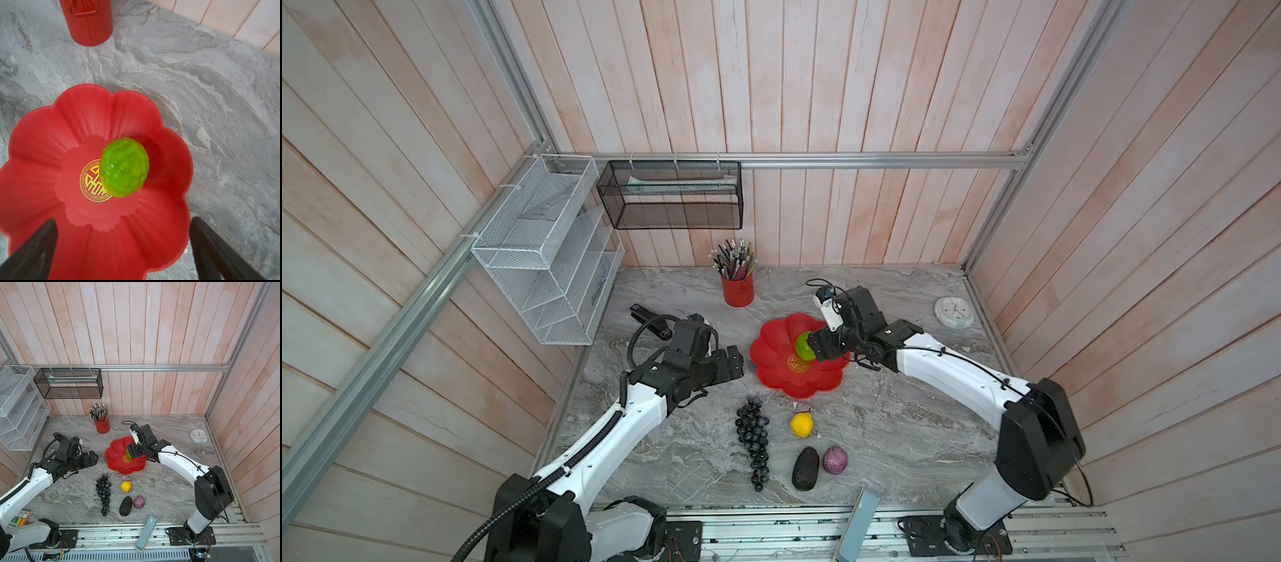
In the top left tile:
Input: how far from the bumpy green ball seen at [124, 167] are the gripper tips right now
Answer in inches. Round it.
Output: The gap is 3 in.
